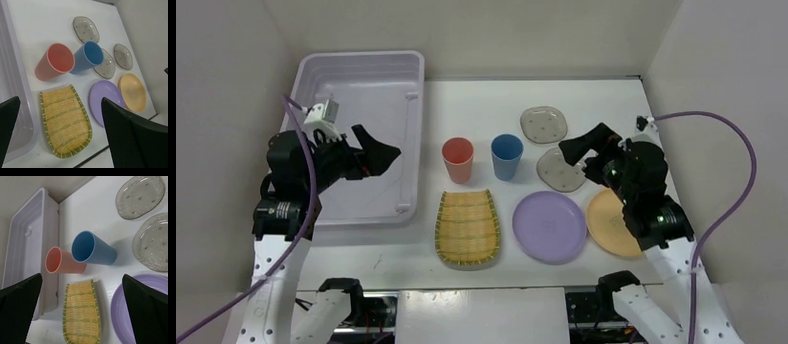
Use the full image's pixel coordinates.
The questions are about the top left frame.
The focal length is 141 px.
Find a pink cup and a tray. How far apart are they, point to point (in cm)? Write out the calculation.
Pink cup: at (56, 61), depth ≈ 45.6 cm
Tray: at (65, 125), depth ≈ 46.4 cm
Gap across the image ≈ 21.1 cm
Depth gap = 46.4 - 45.6 = 0.8 cm
Straight-line distance = √(gap across the image² + depth gap²) = √(21.1² + 0.8²) = 21.1 cm
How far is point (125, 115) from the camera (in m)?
0.092
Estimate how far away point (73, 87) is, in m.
0.493
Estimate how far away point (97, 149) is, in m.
0.510
